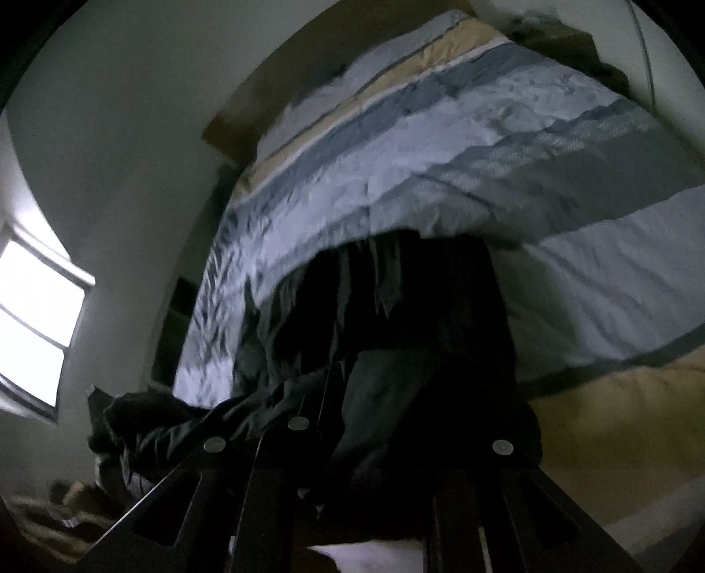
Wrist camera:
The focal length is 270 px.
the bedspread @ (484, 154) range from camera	0.427 metres.
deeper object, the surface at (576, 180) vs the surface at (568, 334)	The surface at (576, 180).
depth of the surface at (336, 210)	0.687 metres.
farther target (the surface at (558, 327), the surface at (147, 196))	The surface at (147, 196).
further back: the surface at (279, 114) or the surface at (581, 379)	The surface at (279, 114).
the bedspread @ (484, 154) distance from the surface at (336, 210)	0.400 metres.
